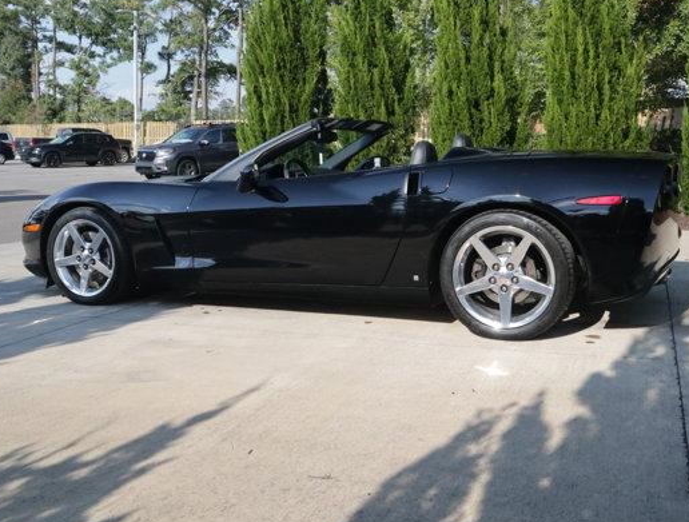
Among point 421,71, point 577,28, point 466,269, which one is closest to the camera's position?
point 466,269

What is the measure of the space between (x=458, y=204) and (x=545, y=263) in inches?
23.0

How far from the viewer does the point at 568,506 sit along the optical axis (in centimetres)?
246

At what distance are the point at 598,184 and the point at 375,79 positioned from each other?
7561 mm

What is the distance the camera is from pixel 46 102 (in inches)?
2603

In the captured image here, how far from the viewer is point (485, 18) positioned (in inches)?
425

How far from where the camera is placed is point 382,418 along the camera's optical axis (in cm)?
328

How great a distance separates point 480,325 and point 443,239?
1.75 ft

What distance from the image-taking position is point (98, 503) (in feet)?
8.47

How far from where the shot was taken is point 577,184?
4.27m

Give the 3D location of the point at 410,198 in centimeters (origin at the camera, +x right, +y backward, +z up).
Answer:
(38, -462, 37)

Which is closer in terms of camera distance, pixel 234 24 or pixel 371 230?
pixel 371 230

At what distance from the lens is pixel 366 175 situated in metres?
4.85

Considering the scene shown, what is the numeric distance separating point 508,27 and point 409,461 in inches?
363

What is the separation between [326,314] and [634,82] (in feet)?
21.3

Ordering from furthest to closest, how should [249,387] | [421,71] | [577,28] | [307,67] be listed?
[421,71], [307,67], [577,28], [249,387]

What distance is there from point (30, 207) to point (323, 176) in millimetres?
10805

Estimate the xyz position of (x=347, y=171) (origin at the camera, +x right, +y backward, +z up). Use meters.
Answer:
(0.02, -5.03, 0.57)

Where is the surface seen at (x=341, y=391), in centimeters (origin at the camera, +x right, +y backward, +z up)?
(-1, -364, -59)

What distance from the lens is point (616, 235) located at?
419cm

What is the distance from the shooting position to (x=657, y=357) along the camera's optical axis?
4.04 metres

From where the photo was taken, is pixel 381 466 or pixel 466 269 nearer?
pixel 381 466

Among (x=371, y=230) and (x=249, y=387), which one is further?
(x=371, y=230)
